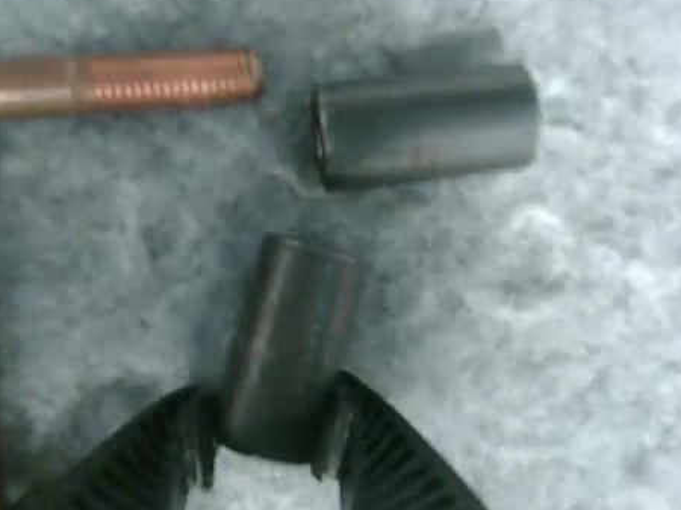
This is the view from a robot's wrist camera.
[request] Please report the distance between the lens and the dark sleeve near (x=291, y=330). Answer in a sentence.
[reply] In this image, the depth of the dark sleeve near (x=291, y=330) is roughly 10.8 cm.
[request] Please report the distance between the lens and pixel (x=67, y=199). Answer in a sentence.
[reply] In this image, the depth of pixel (x=67, y=199) is roughly 11.0 cm.
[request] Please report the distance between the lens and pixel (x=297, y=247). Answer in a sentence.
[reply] In this image, the depth of pixel (x=297, y=247) is roughly 10.8 cm.
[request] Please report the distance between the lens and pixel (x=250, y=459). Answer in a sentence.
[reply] In this image, the depth of pixel (x=250, y=459) is roughly 11.7 cm.
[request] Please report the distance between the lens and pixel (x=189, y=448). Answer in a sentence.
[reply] In this image, the depth of pixel (x=189, y=448) is roughly 10.4 cm.
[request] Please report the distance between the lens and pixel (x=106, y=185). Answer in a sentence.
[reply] In this image, the depth of pixel (x=106, y=185) is roughly 11.1 cm.
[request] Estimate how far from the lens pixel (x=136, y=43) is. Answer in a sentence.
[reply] Pixel (x=136, y=43) lies at roughly 11.0 cm from the camera.
